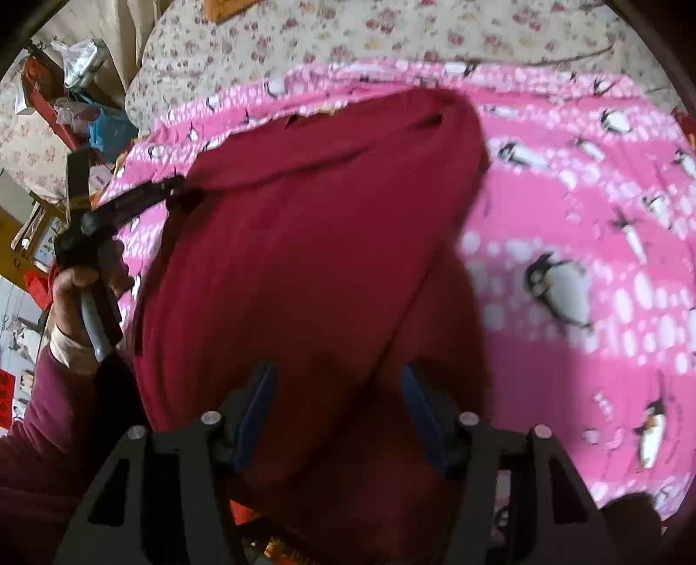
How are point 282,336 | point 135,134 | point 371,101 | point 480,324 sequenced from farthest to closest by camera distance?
point 135,134 > point 371,101 > point 282,336 > point 480,324

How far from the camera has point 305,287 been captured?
0.17 metres

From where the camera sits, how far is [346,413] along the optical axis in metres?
0.14

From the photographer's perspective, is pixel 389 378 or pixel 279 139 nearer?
pixel 389 378

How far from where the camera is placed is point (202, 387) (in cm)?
17.9

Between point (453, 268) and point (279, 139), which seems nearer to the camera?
point (453, 268)

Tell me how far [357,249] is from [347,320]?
4.7 centimetres

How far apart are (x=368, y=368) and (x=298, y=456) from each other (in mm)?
65

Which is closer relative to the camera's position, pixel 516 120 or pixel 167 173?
pixel 516 120

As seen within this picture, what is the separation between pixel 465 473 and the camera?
2.08 inches

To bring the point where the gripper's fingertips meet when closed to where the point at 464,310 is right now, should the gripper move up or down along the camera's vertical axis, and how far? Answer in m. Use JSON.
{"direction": "up", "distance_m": 0.029}

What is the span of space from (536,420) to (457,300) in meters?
0.08

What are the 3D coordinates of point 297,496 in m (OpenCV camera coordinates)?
(-0.023, 0.118, 0.124)

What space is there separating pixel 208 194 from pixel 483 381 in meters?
0.34

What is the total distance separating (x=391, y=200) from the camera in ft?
0.57

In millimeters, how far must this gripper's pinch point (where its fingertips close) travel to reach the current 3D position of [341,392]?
17

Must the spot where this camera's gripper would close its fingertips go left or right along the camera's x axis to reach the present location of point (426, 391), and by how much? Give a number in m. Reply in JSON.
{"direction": "right", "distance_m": 0.032}

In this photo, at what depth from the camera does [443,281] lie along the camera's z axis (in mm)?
141

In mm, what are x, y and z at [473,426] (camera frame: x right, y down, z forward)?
(43, 41, 69)

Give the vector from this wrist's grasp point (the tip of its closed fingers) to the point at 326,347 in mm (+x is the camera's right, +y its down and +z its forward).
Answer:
(-7, -8, 19)

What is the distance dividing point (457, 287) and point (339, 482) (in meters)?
0.13

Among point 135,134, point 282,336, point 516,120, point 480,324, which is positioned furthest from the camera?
point 135,134

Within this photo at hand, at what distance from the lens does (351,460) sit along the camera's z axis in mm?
124

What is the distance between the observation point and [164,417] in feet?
0.65

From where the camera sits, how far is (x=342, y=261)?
0.539ft

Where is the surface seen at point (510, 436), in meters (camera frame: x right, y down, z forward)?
(0.059, 0.047, 0.067)

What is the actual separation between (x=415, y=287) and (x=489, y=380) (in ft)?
0.22
